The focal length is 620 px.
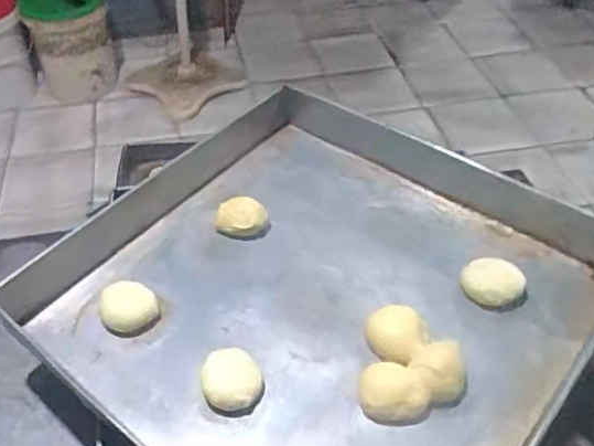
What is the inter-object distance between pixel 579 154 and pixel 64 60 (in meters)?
1.77

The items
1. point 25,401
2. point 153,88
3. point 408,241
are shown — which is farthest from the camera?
point 153,88

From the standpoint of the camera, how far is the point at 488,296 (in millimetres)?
640

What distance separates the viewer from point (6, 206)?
2287mm

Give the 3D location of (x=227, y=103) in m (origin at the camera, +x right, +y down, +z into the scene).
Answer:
(-0.244, -0.421, 2.179)

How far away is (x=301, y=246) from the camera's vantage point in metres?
0.69

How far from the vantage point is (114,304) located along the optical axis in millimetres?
624

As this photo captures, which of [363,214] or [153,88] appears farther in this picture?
[153,88]

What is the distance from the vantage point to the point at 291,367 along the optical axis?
1.903ft

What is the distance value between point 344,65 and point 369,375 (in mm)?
2146

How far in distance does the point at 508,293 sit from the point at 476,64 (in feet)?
6.44

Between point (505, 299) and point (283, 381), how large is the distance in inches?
9.37

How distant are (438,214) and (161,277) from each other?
1.047ft

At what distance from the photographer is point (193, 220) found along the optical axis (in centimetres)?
73.9

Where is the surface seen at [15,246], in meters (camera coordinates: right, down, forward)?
(-0.367, 0.031, 0.789)

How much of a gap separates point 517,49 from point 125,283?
93.20 inches

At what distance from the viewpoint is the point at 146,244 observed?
0.71m

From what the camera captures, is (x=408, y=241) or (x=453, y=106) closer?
(x=408, y=241)

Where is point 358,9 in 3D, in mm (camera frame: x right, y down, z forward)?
(264, -920, 2717)

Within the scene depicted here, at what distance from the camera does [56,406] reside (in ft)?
2.03

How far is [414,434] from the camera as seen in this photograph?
551 mm

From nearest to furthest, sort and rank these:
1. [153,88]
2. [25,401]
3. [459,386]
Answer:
1. [459,386]
2. [25,401]
3. [153,88]
